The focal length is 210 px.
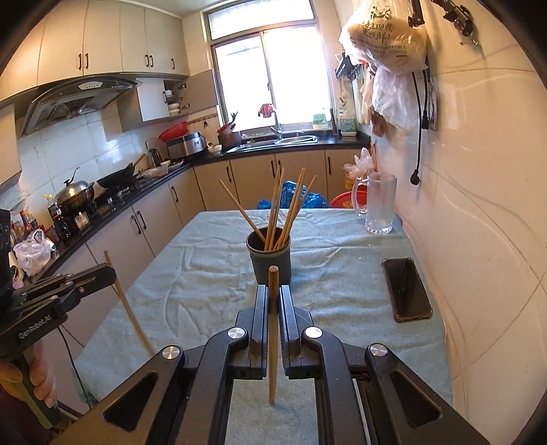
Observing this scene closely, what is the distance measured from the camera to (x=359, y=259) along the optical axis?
1.454ft

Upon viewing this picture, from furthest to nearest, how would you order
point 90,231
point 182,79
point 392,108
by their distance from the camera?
point 182,79
point 90,231
point 392,108

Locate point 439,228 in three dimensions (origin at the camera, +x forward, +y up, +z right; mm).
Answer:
(464, 23, 496)

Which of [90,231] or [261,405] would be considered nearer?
[261,405]

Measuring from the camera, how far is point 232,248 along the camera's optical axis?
558 mm

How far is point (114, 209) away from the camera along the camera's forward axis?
37.43 inches

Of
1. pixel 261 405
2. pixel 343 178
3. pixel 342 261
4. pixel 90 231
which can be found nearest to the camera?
pixel 261 405

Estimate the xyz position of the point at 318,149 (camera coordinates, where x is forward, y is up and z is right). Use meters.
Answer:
(1.383, 0.622, 0.346)

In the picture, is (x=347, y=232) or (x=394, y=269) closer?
(x=394, y=269)

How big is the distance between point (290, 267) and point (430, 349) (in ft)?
1.030

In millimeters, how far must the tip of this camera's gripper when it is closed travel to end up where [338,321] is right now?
251

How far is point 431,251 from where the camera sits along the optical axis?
1.705ft

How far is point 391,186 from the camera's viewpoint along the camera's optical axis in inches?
17.32

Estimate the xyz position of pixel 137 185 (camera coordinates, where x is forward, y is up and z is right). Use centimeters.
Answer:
(128.8, 37.6, -96.4)

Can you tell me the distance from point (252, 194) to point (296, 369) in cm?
167.7

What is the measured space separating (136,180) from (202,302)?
1.353 meters

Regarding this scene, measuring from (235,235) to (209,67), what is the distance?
204.6cm

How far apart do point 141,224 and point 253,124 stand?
148.1 centimetres

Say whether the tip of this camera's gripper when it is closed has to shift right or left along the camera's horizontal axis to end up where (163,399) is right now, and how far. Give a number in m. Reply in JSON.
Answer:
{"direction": "left", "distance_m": 0.032}

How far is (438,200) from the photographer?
0.466m

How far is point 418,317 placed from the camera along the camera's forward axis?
10.96 inches

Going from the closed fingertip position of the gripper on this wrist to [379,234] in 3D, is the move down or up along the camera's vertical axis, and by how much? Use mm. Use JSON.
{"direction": "up", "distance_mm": 41}

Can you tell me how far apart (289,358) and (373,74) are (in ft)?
3.162

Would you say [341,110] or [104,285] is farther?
[341,110]

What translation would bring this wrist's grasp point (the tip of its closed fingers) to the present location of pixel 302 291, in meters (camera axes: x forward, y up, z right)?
(0.269, -0.070, 0.062)

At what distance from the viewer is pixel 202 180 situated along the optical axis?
171.4 centimetres

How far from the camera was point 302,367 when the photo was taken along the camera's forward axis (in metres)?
0.065
